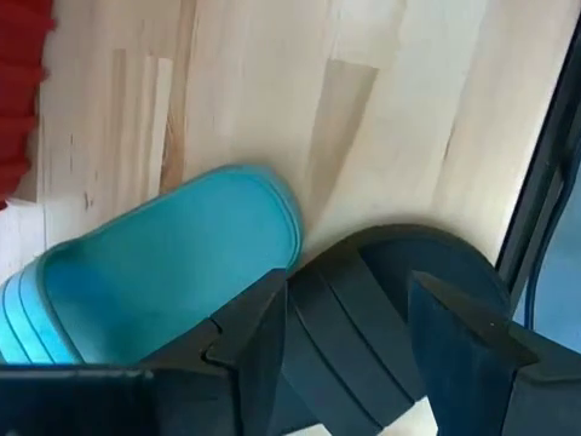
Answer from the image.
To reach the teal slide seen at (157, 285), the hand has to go left.
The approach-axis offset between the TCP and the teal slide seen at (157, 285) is 12.9 centimetres.
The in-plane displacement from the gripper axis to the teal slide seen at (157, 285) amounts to 11.5 centimetres to the left and 7.1 centimetres down.
